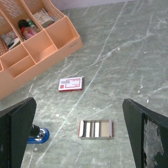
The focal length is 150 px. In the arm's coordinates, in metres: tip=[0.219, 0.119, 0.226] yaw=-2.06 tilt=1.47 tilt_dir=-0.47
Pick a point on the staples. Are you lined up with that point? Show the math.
Staples: at (91, 129)
Where the gripper would land, going straight down: (107, 147)
Offset right in the image: about -0.035 m
Offset up in the image: about 0.042 m
Image right, in the arm's axes = (cos(yaw), sin(yaw)) = (cos(-2.06), sin(-2.06)) = (-0.470, -0.883)
Image up, in the arm's axes = (-sin(yaw), cos(yaw)) = (0.883, -0.470)
Move = offset right * image right + offset up * image up = -0.035 * (-0.470, -0.883) + 0.042 * (0.883, -0.470) = (0.054, 0.011) m
Target = tip + move = (0.219, 0.119) + (0.054, 0.011) = (0.273, 0.130) m
Length of the move = sqrt(0.054^2 + 0.011^2) = 0.055 m
Lined up (within 0.02 m)? 0.055 >= 0.02, so no
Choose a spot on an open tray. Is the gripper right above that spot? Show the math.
Open tray: at (106, 129)
Where the gripper would land, going straight down: (107, 147)
Offset right in the image: about 0.002 m
Offset up in the image: about 0.041 m
Image right, in the arm's axes = (cos(yaw), sin(yaw)) = (cos(-2.06), sin(-2.06)) = (-0.470, -0.883)
Image up, in the arm's axes = (-sin(yaw), cos(yaw)) = (0.883, -0.470)
Move = offset right * image right + offset up * image up = 0.002 * (-0.470, -0.883) + 0.041 * (0.883, -0.470) = (0.035, -0.021) m
Target = tip + move = (0.219, 0.119) + (0.035, -0.021) = (0.254, 0.098) m
Length of the move = sqrt(0.035^2 + (-0.021)^2) = 0.041 m
Lined up (within 0.02 m)? 0.041 >= 0.02, so no
